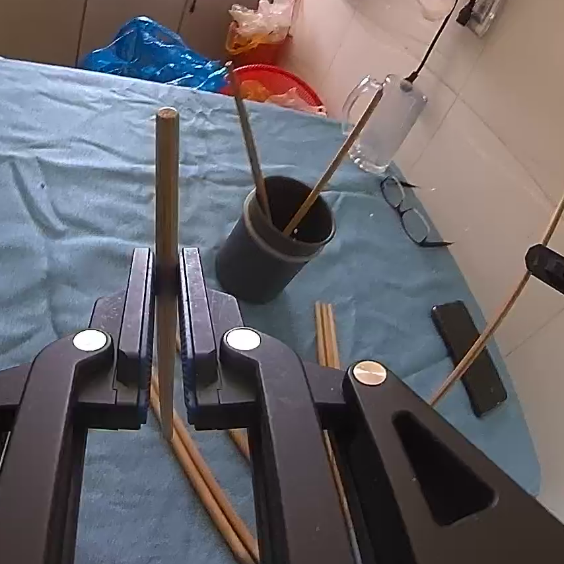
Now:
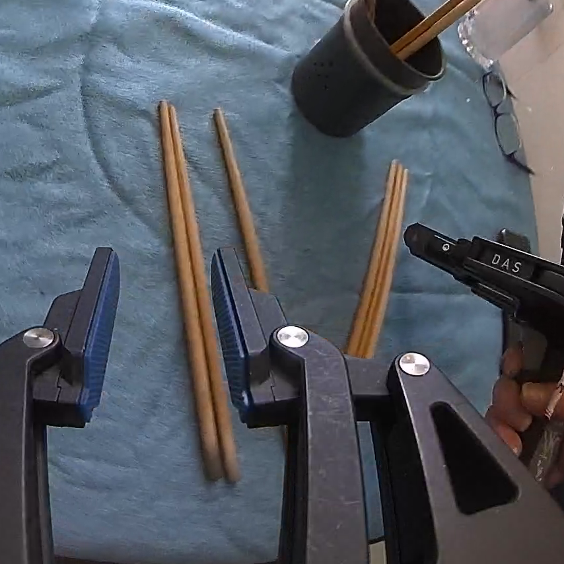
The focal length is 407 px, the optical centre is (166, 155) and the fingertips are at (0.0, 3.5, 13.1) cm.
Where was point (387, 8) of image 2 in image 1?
[277, 192]
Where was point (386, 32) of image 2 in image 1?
[278, 223]
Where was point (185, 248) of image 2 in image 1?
[170, 427]
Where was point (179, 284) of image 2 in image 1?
[176, 454]
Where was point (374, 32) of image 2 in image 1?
[269, 226]
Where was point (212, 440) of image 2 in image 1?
[244, 553]
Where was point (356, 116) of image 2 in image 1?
[273, 286]
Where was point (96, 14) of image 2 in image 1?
[47, 260]
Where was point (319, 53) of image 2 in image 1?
[232, 247]
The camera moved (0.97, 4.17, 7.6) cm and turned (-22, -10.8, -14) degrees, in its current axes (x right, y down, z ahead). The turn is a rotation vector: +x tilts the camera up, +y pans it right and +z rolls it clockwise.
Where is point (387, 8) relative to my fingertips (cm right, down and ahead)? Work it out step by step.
Match in image 1: (277, 192)
Lens distortion: too large to triangulate
Depth ≈ 25.4 cm
Right of the camera ≈ 16.3 cm
Down from the camera ≈ -10.9 cm
From the fingertips = (right, down, depth) - fingertips = (16.3, -10.9, 25.4) - (0.0, 3.5, 13.1) = (16.3, -14.4, 12.3) cm
Is that point where the fingertips would close? no
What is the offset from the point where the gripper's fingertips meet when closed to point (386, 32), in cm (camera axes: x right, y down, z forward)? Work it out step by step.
Match in image 1: (278, 223)
Lens distortion: too large to triangulate
Depth ≈ 26.6 cm
Right of the camera ≈ 16.6 cm
Down from the camera ≈ -9.3 cm
From the fingertips = (right, down, depth) - fingertips = (16.6, -9.3, 26.6) - (0.0, 3.5, 13.1) = (16.6, -12.8, 13.5) cm
Is that point where the fingertips would close? no
